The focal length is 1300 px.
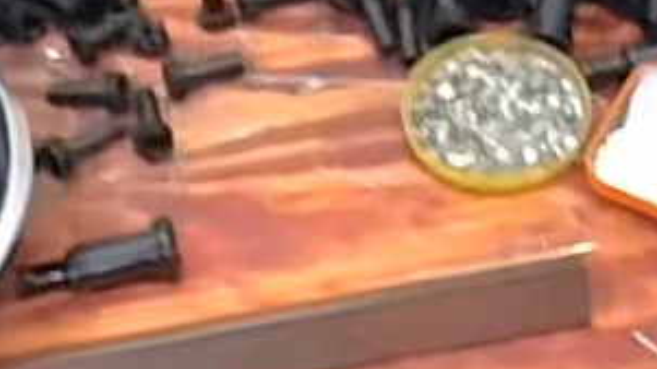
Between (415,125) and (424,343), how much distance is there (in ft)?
0.370

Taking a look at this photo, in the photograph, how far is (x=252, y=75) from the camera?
0.623m

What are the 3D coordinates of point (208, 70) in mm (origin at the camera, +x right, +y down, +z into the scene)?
(-57, -54, 624)

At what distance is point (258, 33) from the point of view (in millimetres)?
636

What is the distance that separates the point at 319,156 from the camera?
1.934ft

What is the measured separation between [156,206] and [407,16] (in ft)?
0.502

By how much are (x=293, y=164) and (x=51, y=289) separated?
0.392 feet

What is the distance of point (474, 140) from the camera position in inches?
22.90

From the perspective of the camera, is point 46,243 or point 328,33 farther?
point 328,33

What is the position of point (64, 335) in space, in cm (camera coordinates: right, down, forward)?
(-10.8, 6.2, 53.9)

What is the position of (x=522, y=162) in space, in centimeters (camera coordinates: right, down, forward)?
(8.7, -1.0, 57.3)

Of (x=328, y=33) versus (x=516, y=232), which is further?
(x=328, y=33)

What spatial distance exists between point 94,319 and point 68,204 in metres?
0.063

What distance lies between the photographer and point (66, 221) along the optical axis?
57.1 cm

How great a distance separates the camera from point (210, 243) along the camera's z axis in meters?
0.564

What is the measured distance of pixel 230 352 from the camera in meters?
0.527

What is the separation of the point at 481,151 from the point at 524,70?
0.049 metres

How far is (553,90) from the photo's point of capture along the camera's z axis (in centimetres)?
59.1

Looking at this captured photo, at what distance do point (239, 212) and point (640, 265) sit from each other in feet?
0.574

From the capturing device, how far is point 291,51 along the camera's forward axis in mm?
630
